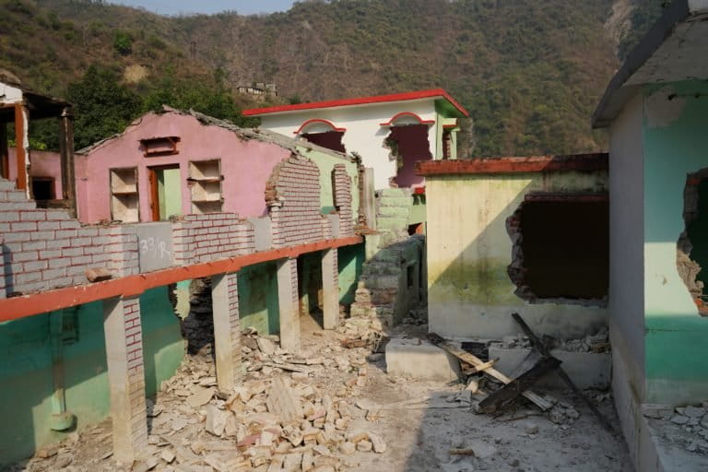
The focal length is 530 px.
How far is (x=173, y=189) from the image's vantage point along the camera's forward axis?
45.7ft

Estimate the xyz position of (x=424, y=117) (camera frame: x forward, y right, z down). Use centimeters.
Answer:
(2094, 280, -471)

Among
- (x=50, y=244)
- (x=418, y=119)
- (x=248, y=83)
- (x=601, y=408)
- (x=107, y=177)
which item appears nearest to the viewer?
(x=50, y=244)

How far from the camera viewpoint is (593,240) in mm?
10227

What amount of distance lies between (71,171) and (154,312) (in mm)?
2660

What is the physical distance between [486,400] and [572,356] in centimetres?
187

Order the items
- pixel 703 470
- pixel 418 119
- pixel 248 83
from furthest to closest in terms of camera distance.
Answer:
pixel 248 83
pixel 418 119
pixel 703 470

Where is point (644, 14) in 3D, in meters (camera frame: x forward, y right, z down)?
(56.78, 31.37, -23.91)

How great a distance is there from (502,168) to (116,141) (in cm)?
934

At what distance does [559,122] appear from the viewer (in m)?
44.2

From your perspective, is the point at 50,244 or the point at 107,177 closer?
the point at 50,244

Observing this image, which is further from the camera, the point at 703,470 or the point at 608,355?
the point at 608,355

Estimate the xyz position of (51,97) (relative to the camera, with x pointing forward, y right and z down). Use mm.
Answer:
(6914, -3977, -1822)

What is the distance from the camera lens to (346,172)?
591 inches

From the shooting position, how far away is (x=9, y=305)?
5.18m

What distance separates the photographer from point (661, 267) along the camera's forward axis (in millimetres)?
5797

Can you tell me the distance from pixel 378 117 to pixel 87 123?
50.1 feet

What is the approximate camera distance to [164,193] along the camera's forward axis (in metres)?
13.9

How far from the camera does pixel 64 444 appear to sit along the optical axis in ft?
23.2

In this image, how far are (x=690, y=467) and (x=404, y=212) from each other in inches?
507

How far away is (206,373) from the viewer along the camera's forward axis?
9406mm

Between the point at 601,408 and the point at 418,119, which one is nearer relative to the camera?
the point at 601,408

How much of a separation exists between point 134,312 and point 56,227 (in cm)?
152
